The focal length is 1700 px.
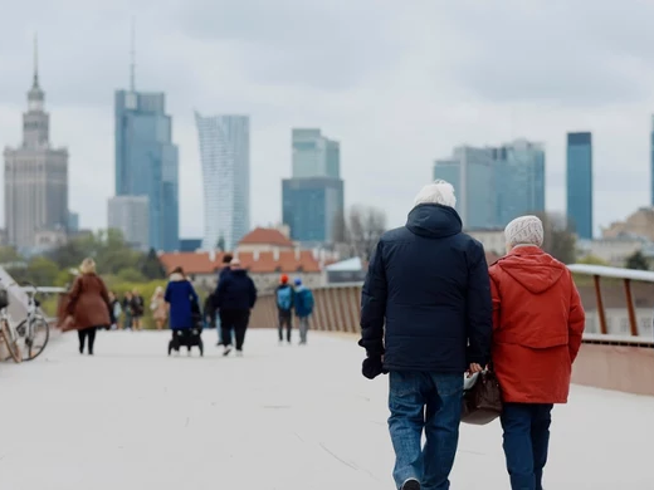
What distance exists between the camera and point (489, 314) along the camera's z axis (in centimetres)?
764

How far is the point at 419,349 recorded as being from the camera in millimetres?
7660

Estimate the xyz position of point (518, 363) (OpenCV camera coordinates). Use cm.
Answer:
(87, 54, 768)

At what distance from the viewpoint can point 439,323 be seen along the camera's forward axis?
7682mm

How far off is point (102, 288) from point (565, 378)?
58.8 ft

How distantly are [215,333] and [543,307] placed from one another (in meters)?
36.4

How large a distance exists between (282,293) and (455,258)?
80.0 feet

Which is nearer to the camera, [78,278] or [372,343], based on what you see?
[372,343]

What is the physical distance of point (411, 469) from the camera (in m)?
7.61

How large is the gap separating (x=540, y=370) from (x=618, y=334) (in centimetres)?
853

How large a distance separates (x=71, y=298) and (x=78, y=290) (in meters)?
0.20

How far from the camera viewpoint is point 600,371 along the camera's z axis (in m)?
16.0

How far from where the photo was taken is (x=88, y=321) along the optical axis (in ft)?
81.9

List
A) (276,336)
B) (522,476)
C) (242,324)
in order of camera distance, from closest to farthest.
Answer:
(522,476) → (242,324) → (276,336)

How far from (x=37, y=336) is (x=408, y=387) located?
17.4 m

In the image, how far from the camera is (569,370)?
25.7ft

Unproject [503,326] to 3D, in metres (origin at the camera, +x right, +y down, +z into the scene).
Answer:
(0.81, 0.37, 7.78)

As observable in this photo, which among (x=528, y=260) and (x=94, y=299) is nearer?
(x=528, y=260)

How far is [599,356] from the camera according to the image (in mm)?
16002

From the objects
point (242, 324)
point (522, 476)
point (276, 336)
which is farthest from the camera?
point (276, 336)

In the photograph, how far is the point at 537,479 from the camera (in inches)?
312

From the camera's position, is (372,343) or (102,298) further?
(102,298)

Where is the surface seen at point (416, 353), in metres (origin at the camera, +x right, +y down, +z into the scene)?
(0.41, 0.49, 7.66)
